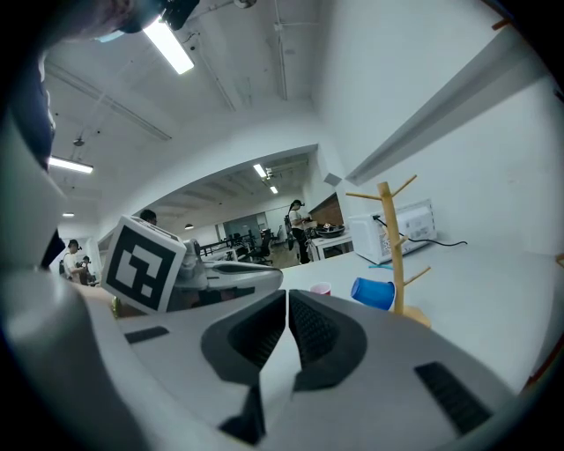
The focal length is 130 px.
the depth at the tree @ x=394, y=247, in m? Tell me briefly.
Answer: 0.21 m, roughly.
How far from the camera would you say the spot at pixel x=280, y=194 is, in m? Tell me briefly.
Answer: Depth: 5.22 m.
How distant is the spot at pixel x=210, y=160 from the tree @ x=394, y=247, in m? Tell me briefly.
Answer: Best guess: 2.52 m.
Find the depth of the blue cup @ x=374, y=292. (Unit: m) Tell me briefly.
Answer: Approximately 0.22 m.
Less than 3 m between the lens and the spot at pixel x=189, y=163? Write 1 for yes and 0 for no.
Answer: 1
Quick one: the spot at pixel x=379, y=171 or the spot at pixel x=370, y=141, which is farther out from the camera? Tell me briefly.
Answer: The spot at pixel x=379, y=171 lies farther out.
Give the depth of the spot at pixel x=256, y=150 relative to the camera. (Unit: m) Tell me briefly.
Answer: 1.89 m, roughly.
